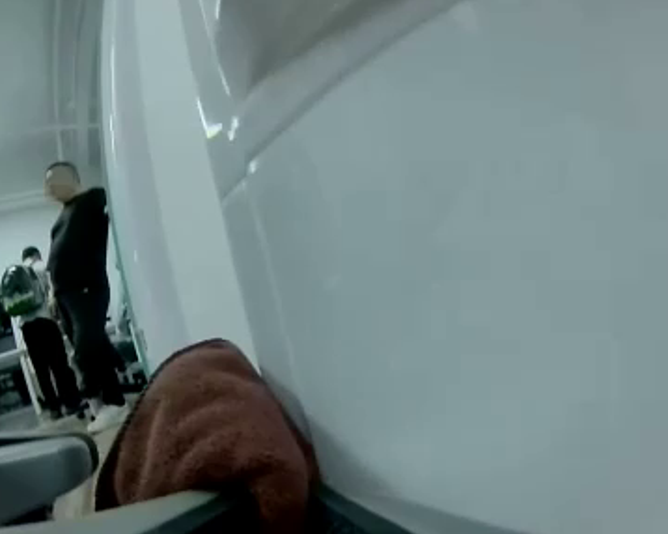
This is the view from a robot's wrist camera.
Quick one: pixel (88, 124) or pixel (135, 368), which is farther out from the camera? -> pixel (88, 124)
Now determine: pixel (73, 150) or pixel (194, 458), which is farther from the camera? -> pixel (73, 150)
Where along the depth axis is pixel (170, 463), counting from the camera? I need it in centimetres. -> 7.4
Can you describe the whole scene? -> A glossy, pale surface fills most of the view, with a fuzzy reddish-brown cloth bunched up at the bottom. On the left, two people stand in the background of a bright indoor space, one in dark clothes and one wearing a backpack.
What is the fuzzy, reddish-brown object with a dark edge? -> A cloth
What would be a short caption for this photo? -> A cloth beside a glossy white surface
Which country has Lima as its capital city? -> Lima is the capital of Peru.
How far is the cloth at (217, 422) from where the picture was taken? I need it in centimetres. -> 8.3
